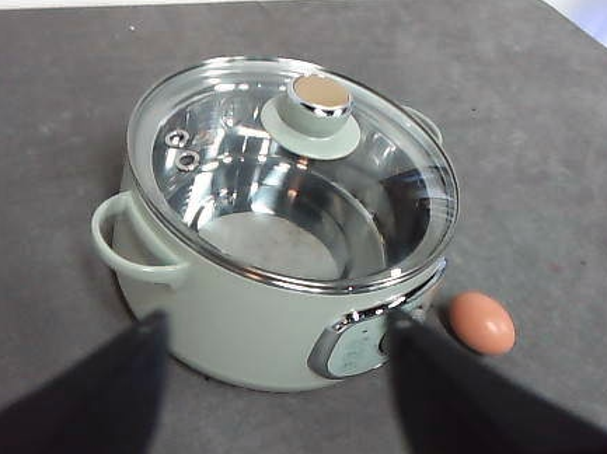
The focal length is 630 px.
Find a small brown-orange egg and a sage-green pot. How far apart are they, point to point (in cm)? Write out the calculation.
Small brown-orange egg: at (482, 324), depth ≈ 51.4 cm
Sage-green pot: at (237, 332), depth ≈ 39.5 cm
Gap in the image plane ≈ 19.1 cm
Depth gap = 51.4 - 39.5 = 11.9 cm
Straight-line distance = √(gap in the image plane² + depth gap²) = √(19.1² + 11.9²) = 22.5 cm
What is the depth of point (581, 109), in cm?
86.4
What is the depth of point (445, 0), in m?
1.027
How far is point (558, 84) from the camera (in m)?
0.901
